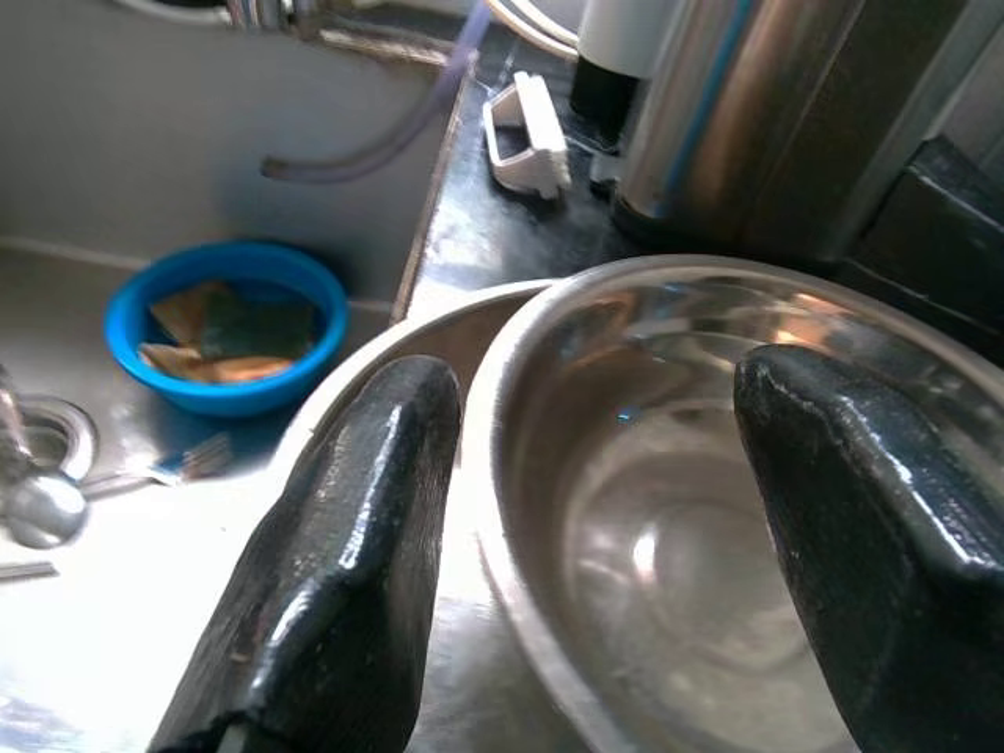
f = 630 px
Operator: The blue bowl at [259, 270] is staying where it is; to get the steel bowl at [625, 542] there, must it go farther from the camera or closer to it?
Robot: Farther.
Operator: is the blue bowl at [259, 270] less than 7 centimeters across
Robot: No.
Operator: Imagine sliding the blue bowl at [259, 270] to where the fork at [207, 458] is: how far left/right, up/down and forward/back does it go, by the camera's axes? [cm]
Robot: 0.6 centimeters left, 13.4 centimeters down and 7.4 centimeters back.
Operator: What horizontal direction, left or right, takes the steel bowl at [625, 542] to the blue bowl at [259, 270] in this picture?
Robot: Left.
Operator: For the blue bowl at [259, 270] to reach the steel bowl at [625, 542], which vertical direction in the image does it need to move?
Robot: Down.
